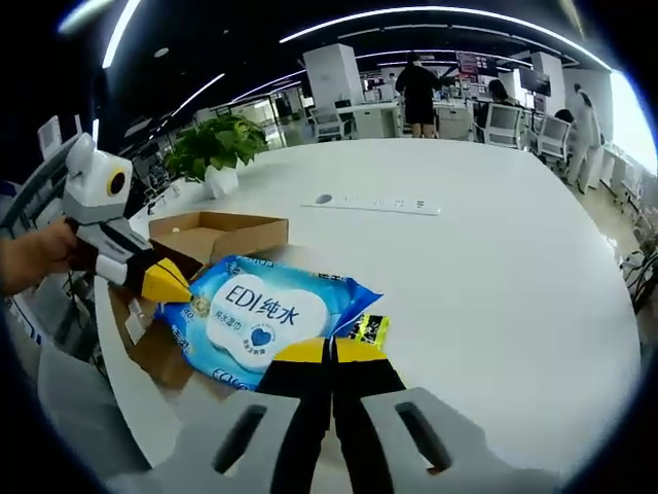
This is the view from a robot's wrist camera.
- camera to the potted plant at (216, 144) distance pls
A rough figure will do. Answer in a sentence.
- I'd say 22 in.
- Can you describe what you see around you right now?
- I'm looking across a white table in an open office, with a blue packet labelled 'EDI', an open brown box and a leafy green plant on it. A hand on the left is holding a white and grey gripper with yellow tips near the packet. Farther back there are people, desks and chairs under long strip lights.
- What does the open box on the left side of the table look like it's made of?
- It looks like it's made of brown cardboard.
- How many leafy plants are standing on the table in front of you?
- There is one leafy plant on the table.
